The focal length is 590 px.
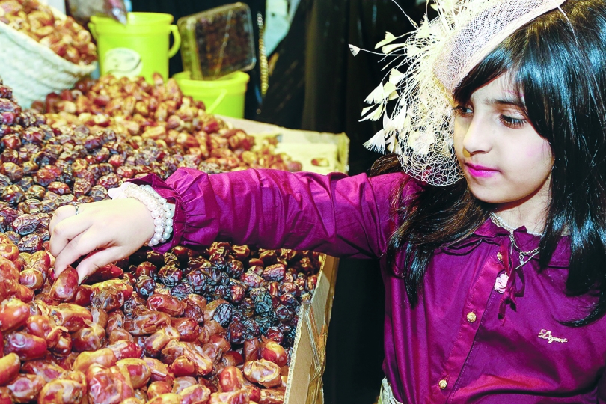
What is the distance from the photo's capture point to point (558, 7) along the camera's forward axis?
1.06m

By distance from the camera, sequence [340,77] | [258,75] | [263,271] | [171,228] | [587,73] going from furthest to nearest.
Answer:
[258,75] → [340,77] → [263,271] → [171,228] → [587,73]

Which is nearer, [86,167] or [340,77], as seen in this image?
[86,167]

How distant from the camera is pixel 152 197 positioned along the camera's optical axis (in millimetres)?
1247

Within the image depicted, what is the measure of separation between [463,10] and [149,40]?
5.99 feet

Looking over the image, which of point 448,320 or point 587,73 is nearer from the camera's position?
point 587,73

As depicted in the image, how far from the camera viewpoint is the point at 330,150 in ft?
7.94

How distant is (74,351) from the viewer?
105 centimetres

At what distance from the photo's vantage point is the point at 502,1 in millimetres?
1107

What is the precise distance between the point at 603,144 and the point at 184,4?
2872 millimetres

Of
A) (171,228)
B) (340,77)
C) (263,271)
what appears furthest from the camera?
(340,77)

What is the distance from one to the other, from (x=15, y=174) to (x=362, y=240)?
0.91 meters

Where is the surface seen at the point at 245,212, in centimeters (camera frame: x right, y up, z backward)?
(-13, -2, -134)

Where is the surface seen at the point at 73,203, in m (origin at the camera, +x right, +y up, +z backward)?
(-0.54, 0.00, -1.38)

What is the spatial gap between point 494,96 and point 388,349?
2.27 feet

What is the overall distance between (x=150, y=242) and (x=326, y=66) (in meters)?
2.30

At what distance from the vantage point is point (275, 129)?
261 centimetres

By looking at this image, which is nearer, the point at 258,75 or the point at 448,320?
the point at 448,320

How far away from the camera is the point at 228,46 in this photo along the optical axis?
123 inches

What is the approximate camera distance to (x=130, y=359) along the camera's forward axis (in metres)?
1.04

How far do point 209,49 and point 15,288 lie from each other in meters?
2.22

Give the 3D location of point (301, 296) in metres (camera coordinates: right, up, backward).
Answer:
(0.00, -0.23, -1.42)

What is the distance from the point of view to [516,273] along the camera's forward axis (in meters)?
1.22
